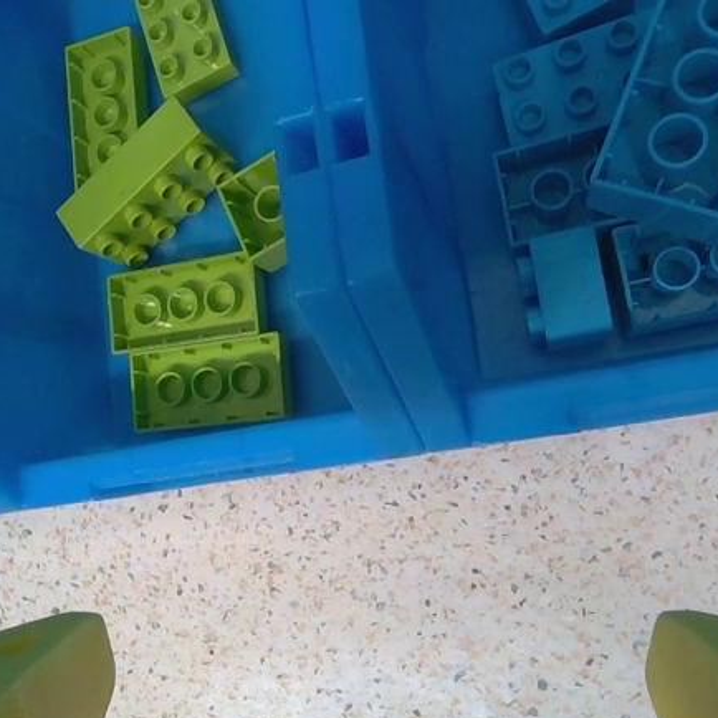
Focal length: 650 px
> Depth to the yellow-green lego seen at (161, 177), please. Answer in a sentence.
I'd say 235 mm.
